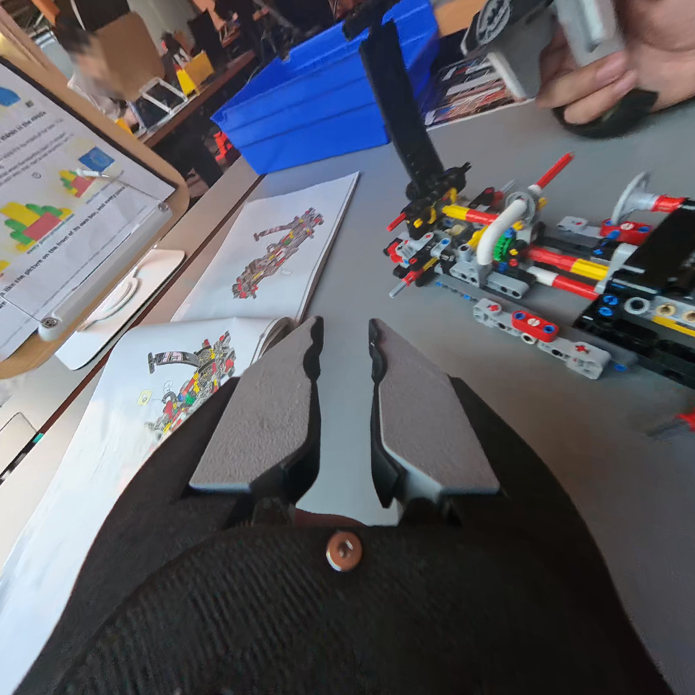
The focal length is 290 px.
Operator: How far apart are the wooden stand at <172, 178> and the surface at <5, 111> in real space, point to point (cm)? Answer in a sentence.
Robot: Taking depth into account, the wooden stand at <172, 178> and the surface at <5, 111> are 16.1 centimeters apart.
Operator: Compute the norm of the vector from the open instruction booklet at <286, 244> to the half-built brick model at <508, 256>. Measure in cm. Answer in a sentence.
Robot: The open instruction booklet at <286, 244> and the half-built brick model at <508, 256> sit about 24.7 centimeters from each other.
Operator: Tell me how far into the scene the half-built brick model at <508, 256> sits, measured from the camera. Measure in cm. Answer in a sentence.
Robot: The half-built brick model at <508, 256> sits 18.3 centimeters from the camera.
